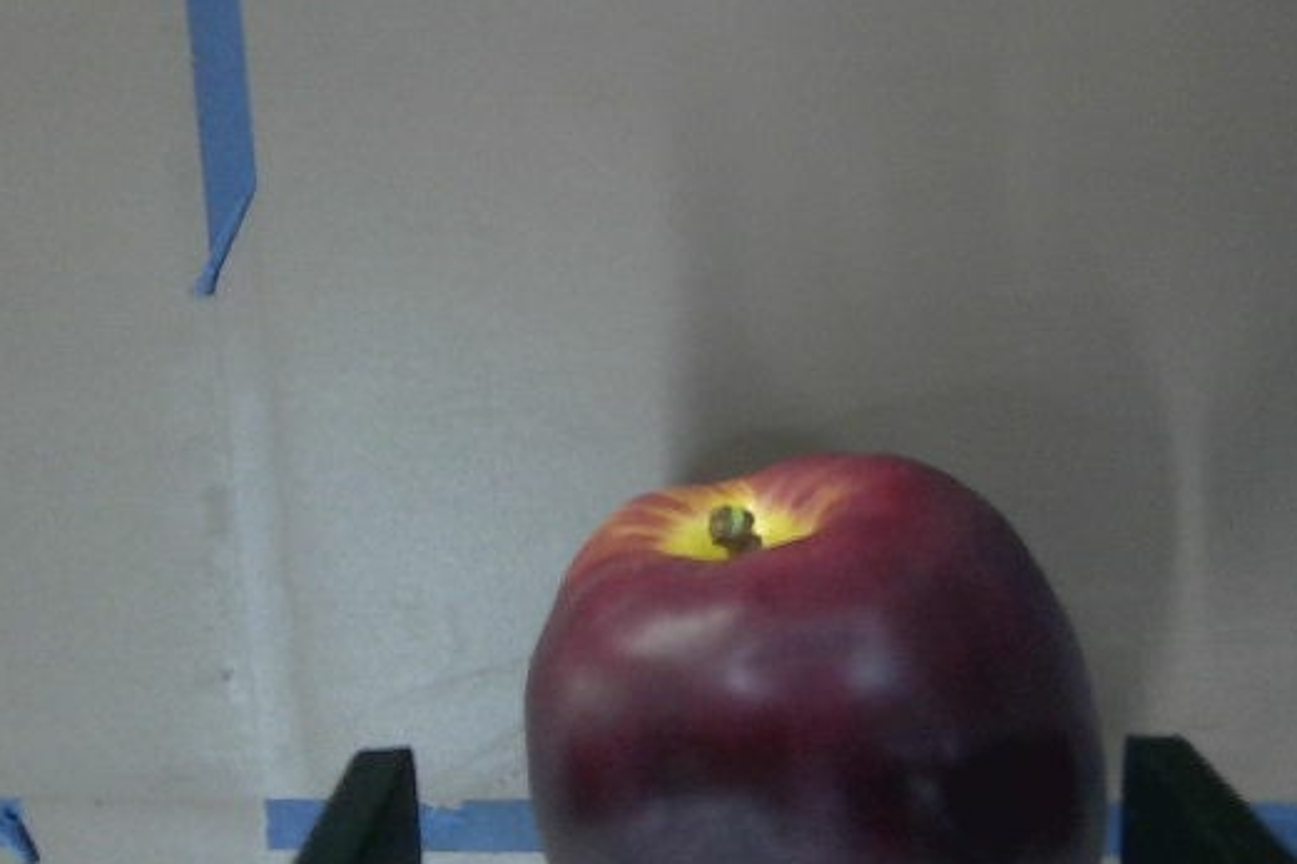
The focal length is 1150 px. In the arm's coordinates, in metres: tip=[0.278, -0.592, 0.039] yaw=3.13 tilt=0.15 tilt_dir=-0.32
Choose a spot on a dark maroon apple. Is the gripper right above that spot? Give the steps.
Dark maroon apple: at (812, 730)
Spot straight below the gripper: (765, 775)
Error right in the image ≈ 0.007 m
Error up in the image ≈ 0.010 m
Image right, in the arm's axes = (cos(yaw), sin(yaw)) = (cos(3.13), sin(3.13)) = (-1.000, 0.012)
Image up, in the arm's axes = (-sin(yaw), cos(yaw)) = (-0.012, -1.000)
Move = error right · image right + error up · image up = 0.007 · (-1.000, 0.012) + 0.010 · (-0.012, -1.000) = (-0.007, -0.010) m
New position = tip + move = (0.278, -0.592) + (-0.007, -0.010) = (0.271, -0.602) m
Length of the move = √((-0.007)² + (-0.010)²) = 0.012 m
Lined up (within 0.02 m)? 0.012 < 0.02, so yes
